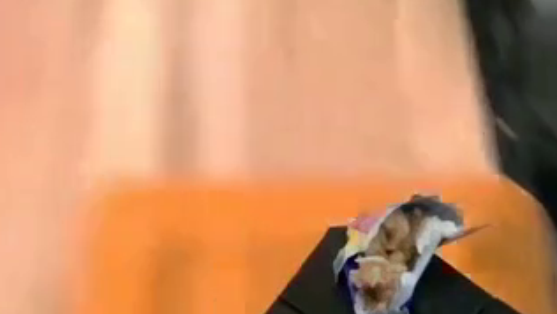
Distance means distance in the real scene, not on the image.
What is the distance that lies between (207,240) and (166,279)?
28 millimetres

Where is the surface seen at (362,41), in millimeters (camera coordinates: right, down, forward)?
(54, -74, 361)

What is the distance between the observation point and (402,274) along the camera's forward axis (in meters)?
0.082

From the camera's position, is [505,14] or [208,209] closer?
[208,209]

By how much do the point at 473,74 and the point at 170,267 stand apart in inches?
8.50

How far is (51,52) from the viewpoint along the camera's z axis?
0.350 metres

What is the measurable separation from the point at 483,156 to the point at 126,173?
204 mm

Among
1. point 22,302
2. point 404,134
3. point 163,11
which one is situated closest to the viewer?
point 22,302

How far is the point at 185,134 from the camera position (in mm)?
329

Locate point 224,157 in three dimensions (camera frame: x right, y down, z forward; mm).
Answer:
(-30, 0, 323)

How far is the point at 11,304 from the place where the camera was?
286 millimetres

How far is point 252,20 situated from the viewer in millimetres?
365

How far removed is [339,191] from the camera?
0.317 metres

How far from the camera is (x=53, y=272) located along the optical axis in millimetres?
294

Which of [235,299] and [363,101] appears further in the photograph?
[363,101]

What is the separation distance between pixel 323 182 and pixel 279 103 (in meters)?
0.056

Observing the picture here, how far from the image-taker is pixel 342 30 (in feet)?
1.193

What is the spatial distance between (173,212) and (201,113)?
0.062 metres

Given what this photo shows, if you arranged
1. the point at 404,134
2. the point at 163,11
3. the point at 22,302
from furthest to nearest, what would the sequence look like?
the point at 163,11
the point at 404,134
the point at 22,302

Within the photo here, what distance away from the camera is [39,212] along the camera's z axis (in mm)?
307

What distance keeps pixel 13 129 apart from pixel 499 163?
0.919 feet

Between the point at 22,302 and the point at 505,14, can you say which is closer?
the point at 22,302

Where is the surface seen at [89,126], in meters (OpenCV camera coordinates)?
(-0.107, -0.018, 0.329)
